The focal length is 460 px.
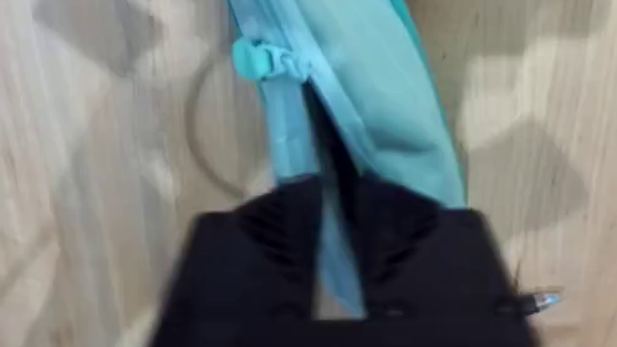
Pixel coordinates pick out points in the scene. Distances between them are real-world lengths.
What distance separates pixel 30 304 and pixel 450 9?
0.37 metres

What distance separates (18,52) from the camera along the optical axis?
29.0 cm

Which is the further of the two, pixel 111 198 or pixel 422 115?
pixel 111 198

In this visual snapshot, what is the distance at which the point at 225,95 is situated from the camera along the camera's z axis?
0.28 meters

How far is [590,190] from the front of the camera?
0.26 meters

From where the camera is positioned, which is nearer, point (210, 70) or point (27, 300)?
point (210, 70)

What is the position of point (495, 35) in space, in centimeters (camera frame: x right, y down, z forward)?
(10.2, -7.5, 24.0)

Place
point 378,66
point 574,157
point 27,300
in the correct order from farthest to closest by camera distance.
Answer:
point 27,300, point 574,157, point 378,66

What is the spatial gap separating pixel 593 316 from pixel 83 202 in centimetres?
35.1

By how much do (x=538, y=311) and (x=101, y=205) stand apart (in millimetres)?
299

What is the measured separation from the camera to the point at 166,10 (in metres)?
0.27

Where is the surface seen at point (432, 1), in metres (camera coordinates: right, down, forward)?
(0.067, -0.093, 0.239)

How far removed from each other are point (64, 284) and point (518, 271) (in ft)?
1.06

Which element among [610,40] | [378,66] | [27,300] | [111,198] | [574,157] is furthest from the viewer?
[27,300]

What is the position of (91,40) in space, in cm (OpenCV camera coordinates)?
(-13.0, -8.0, 27.9)

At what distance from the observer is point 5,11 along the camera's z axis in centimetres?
28.1

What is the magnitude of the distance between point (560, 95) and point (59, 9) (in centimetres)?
29.5

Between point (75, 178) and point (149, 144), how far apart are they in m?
0.06

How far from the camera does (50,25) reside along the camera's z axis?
0.28 metres

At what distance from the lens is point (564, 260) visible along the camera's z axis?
0.28 meters

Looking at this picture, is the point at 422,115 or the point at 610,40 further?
the point at 610,40

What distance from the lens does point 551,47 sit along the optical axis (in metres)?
0.24

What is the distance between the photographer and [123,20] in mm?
271
